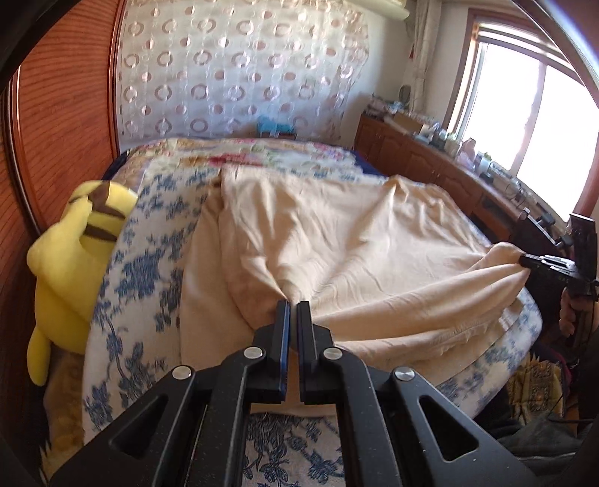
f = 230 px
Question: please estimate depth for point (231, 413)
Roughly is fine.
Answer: 5 cm

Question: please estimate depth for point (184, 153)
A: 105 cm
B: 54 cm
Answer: A

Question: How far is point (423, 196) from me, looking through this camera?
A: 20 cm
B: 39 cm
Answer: B

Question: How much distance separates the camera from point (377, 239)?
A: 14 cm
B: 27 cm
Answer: B

